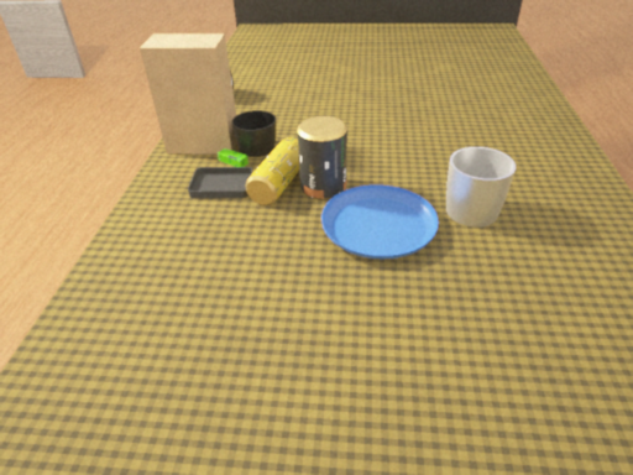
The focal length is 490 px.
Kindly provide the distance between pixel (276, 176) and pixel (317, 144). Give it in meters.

approx. 0.084 m

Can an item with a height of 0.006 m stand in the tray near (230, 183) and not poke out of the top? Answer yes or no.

yes

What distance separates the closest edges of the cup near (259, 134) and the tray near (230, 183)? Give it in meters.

approx. 0.051 m

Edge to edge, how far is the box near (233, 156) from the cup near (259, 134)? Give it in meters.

approx. 0.016 m

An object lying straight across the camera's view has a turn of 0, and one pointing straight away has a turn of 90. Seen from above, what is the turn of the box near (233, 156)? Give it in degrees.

approx. 34°

